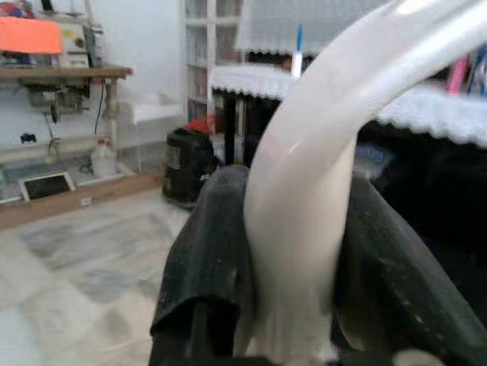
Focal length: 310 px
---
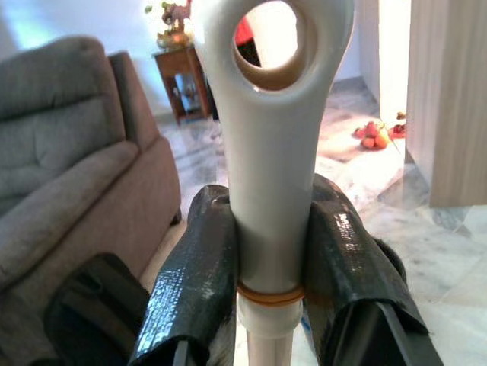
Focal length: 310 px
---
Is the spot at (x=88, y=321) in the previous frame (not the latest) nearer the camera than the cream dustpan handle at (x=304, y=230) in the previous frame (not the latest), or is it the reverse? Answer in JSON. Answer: {"value": "cream dustpan handle at (x=304, y=230) in the previous frame (not the latest)"}
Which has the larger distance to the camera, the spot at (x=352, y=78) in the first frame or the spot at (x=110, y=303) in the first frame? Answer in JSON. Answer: {"value": "spot at (x=110, y=303) in the first frame"}
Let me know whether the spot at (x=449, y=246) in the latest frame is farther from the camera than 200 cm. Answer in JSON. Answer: {"value": false}
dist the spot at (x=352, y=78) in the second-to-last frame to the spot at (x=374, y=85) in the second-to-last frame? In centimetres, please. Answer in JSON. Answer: {"value_cm": 0.5}
